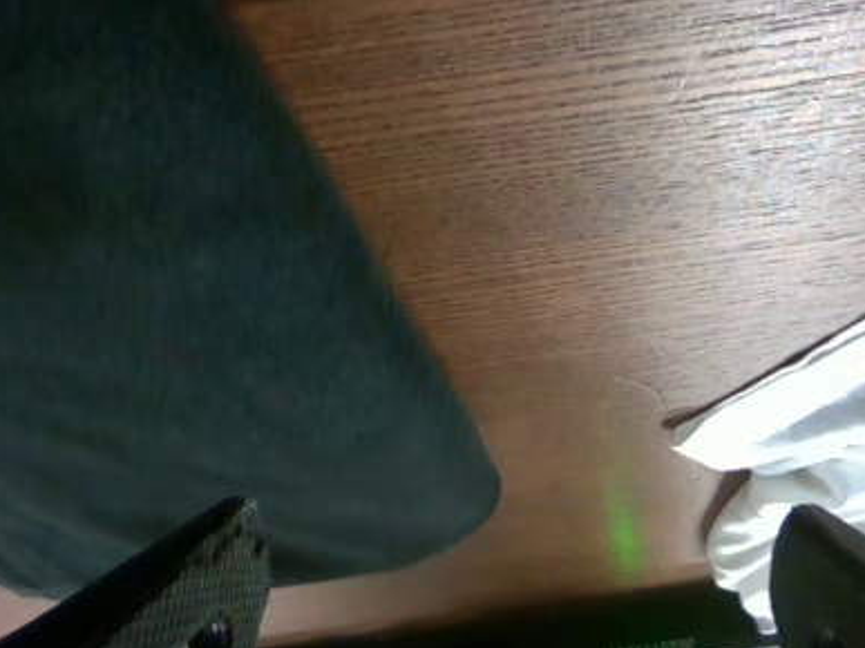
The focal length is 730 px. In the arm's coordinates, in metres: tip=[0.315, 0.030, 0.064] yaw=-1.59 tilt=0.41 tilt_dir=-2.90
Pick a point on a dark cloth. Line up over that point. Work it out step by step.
Dark cloth: pixel (115, 345)
Where the gripper would land: (479, 177)
Offset right in the image ≈ -0.088 m
Offset up in the image ≈ -0.043 m
Image right, in the arm's axes = (cos(yaw), sin(yaw)) = (cos(-1.59), sin(-1.59)) = (-0.019, -1.000)
Image up, in the arm's axes = (-sin(yaw), cos(yaw)) = (1.000, -0.019)
Move = offset right × image right + offset up × image up = -0.088 × (-0.019, -1.000) + (-0.043) × (1.000, -0.019) = (-0.041, 0.089) m
Goal = tip + move = (0.315, 0.030) + (-0.041, 0.089) = (0.274, 0.119) m
Distance to move = √((-0.041)² + 0.089²) = 0.098 m
Lined up before the move (within 0.02 m)? 0.098 ≥ 0.02, so no
